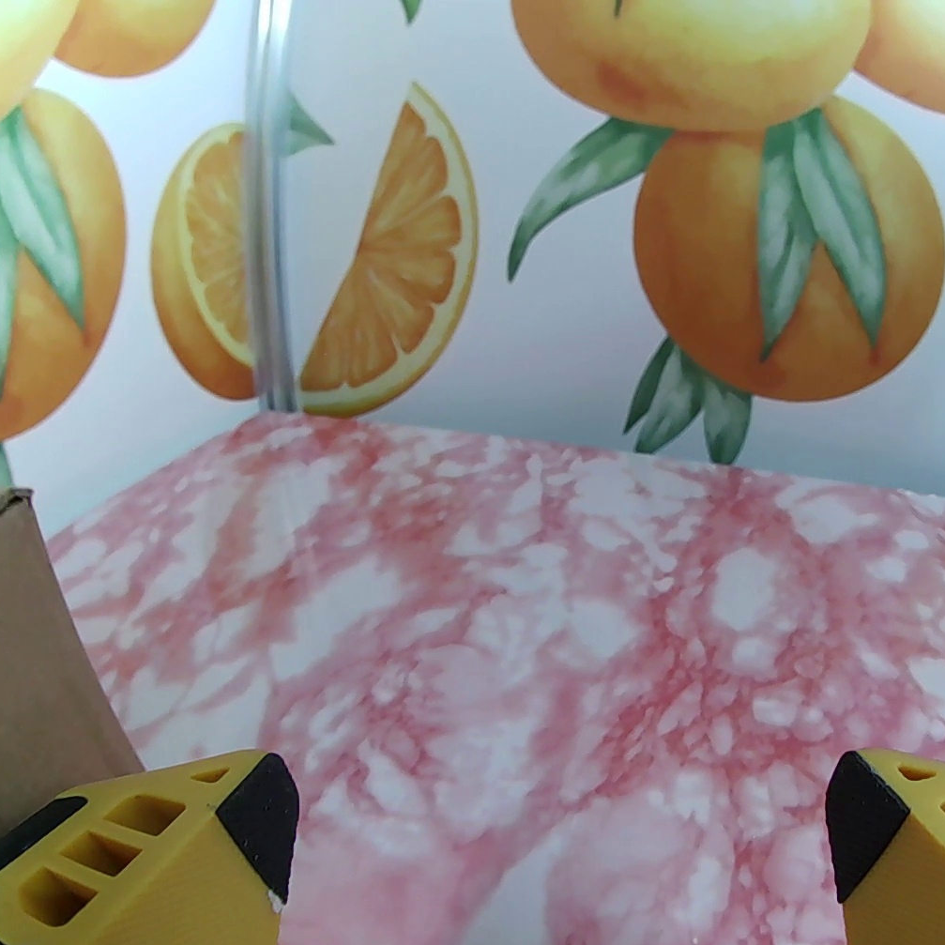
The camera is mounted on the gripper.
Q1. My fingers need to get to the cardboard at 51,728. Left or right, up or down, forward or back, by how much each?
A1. left 12.0 centimetres, down 2.0 centimetres and forward 1.1 centimetres

